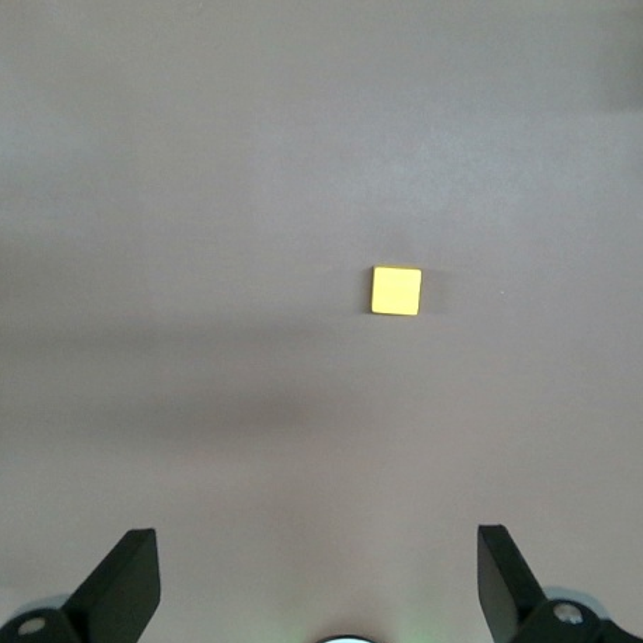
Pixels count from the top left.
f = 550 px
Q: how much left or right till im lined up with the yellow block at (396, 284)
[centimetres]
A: 6.1 cm right, more or less.
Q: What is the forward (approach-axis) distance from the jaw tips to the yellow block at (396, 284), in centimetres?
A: 43.8 cm more.
